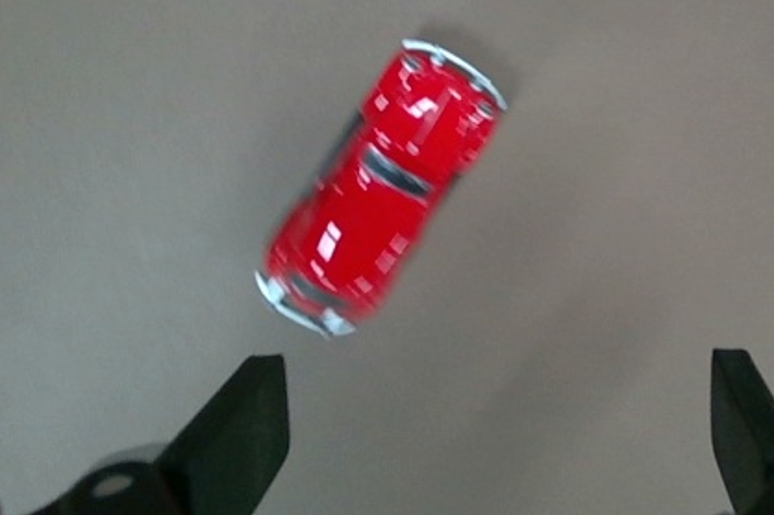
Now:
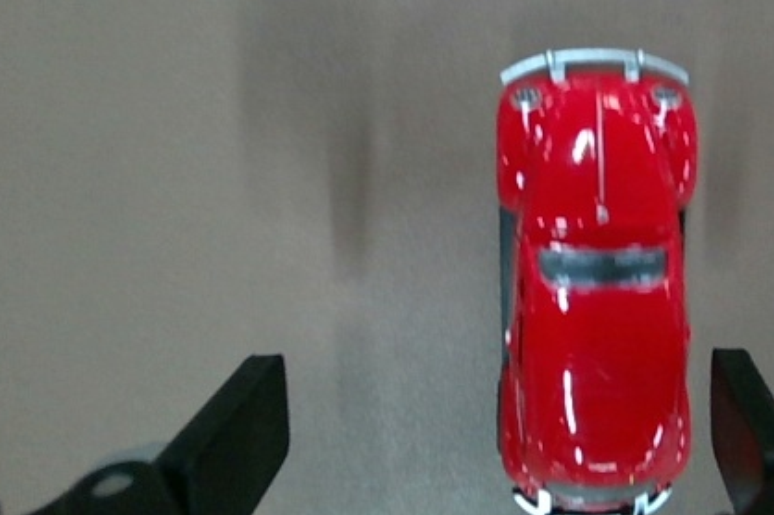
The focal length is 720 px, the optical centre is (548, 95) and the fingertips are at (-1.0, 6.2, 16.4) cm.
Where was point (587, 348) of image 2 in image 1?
[362, 215]
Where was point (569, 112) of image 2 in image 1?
[430, 85]
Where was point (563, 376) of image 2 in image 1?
[338, 223]
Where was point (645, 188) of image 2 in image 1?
[444, 150]
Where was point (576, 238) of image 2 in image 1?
[392, 153]
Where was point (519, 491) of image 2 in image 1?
[265, 275]
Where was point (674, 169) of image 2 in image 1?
[466, 150]
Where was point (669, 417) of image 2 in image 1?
[379, 280]
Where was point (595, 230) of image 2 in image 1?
[404, 155]
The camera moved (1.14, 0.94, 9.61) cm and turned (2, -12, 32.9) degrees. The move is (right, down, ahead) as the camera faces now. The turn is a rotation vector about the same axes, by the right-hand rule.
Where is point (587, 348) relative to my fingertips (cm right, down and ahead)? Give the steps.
In image 1: (362, 215)
Lens distortion: small
With the camera's turn undone = (362, 215) rotated by (-2, 12, -32.9) degrees = (608, 276)
Shift in y = 276 − 348 = -72 px
Pixels from centre = 276 − 95 = 181 px
Depth = (focal length × move down − pixels from centre × move ahead) ÷ shift = (720 × 0.94 − 181 × 9.61) ÷ (-72) = (676.8 − 1739.41) ÷ (-72) = -1062.61 ÷ (-72) = 14.8 cm
Right of the camera = (x − centre x) × depth ÷ focal length = (587 − 548) × 14.8 ÷ 720 = 0.8 cm
Down from the camera = (y − centre y) × depth ÷ focal length = (348 − 95) × 14.8 ÷ 720 = 5.2 cm
From the fingertips = (right, down, depth) − fingertips = (0.8, 5.2, 14.8) − (-1.0, 6.2, 16.4) = (1.8, -1.0, -1.6) cm
Between the fingers? maybe
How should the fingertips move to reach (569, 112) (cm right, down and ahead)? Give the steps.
In image 1: (430, 85)
Lens distortion: small
With the camera's turn undone = (430, 85) rotated by (-2, 12, -32.9) degrees = (594, 132)
Shift in x = 594 − 569 = 25 px
Pixels from centre = 594 − 548 = 46 px
Depth = (focal length × move right − pixels from centre × move ahead) ÷ shift = (720 × 1.14 − 46 × 9.61) ÷ 25 = (820.8 − 442.06) ÷ 25 = 378.74 ÷ 25 = 15.1 cm
Right of the camera = (x − centre x) × depth ÷ focal length = (569 − 548) × 15.1 ÷ 720 = 0.4 cm
Down from the camera = (y − centre y) × depth ÷ focal length = (112 − 95) × 15.1 ÷ 720 = 0.4 cm
From the fingertips = (right, down, depth) − fingertips = (0.4, 0.4, 15.1) − (-1.0, 6.2, 16.4) = (1.4, -5.8, -1.3) cm
Between the fingers? no
